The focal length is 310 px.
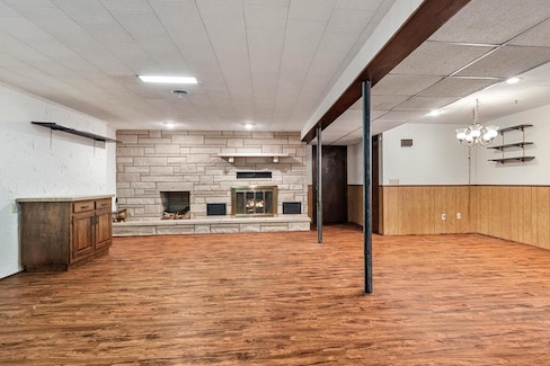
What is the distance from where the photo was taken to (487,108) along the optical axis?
5346mm

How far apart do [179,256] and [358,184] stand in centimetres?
506

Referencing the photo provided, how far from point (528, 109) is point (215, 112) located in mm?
5697

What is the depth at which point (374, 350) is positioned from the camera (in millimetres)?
1978

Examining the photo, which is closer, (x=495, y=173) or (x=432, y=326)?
(x=432, y=326)

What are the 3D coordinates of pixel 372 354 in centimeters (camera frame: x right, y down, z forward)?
(65, 114, 194)

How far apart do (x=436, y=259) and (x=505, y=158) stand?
3154mm

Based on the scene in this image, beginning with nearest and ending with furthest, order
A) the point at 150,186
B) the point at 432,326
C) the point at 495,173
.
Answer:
the point at 432,326 < the point at 495,173 < the point at 150,186

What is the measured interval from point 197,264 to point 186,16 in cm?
317

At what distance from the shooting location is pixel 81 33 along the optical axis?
2.88 m

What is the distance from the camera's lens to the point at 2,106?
13.8 ft

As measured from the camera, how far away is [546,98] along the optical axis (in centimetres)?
469

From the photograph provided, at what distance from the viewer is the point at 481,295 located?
115 inches

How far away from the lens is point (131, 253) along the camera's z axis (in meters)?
5.24

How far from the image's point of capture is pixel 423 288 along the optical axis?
10.4 ft

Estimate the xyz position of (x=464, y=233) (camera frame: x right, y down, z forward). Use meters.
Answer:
(4.30, 1.16, 6.64)

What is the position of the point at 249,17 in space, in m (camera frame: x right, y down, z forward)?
(-0.19, -1.31, 2.54)

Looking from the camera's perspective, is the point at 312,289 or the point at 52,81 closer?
the point at 312,289

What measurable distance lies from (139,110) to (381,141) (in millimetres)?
4997

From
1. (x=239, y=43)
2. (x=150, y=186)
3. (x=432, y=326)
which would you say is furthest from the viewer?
(x=150, y=186)

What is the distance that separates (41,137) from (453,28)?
5453mm

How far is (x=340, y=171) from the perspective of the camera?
8982 mm

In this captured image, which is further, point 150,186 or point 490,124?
point 150,186
